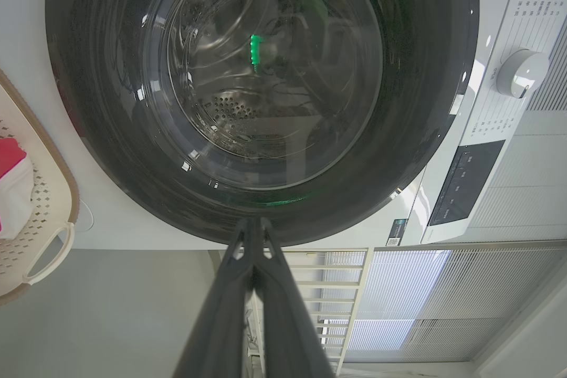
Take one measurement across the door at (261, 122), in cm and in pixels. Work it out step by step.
Real size ≈ 47.5 cm
Endpoints: (72, 122), (451, 122)
Size in pixels = 451 - 72 = 379 px
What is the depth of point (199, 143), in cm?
40.9
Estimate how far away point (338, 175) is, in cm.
37.7
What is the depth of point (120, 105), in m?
0.33
